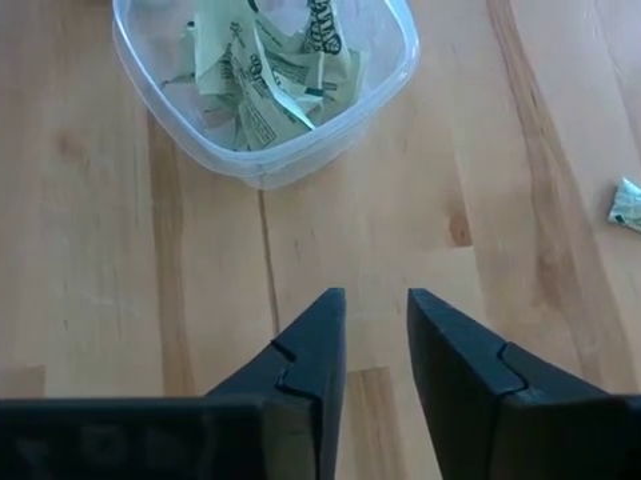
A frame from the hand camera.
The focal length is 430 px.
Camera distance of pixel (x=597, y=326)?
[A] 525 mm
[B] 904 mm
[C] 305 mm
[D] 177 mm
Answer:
D
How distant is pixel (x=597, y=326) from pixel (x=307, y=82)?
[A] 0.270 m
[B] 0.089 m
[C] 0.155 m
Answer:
C
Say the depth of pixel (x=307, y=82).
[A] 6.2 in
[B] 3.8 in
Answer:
A
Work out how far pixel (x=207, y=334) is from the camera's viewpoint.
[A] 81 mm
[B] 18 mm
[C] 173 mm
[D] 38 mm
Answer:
C
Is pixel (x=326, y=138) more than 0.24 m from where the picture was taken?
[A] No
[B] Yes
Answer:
A
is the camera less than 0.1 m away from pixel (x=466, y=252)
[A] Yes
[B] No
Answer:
B
